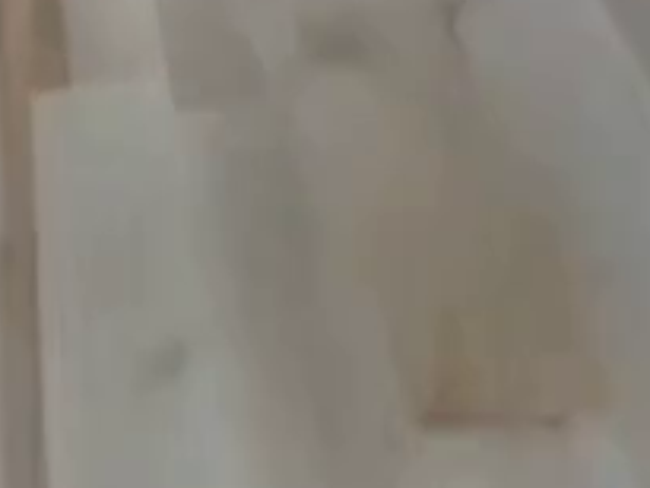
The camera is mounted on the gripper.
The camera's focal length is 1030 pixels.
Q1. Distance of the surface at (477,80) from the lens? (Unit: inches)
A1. 12.9in

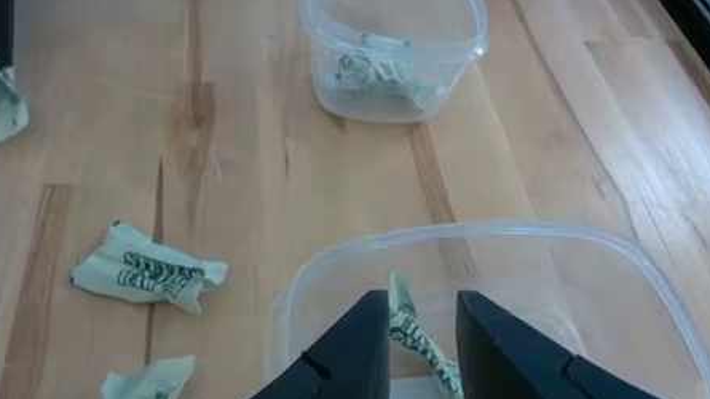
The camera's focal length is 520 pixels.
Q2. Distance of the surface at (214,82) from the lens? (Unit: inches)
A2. 10.6in

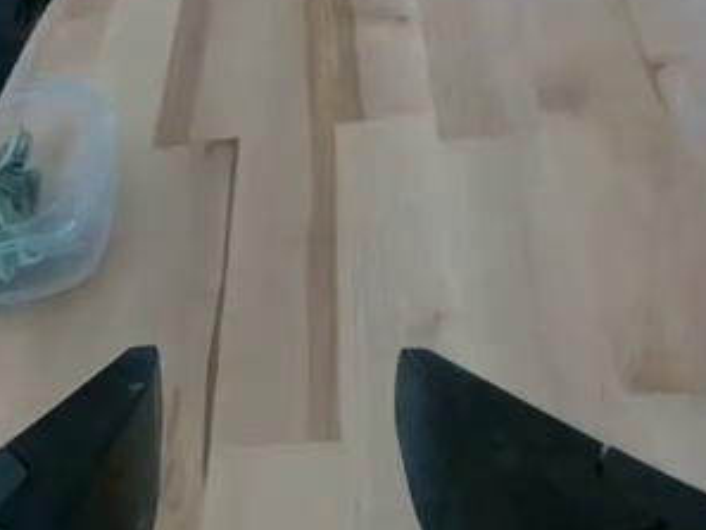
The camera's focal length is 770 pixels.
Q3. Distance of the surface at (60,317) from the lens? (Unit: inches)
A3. 11.7in

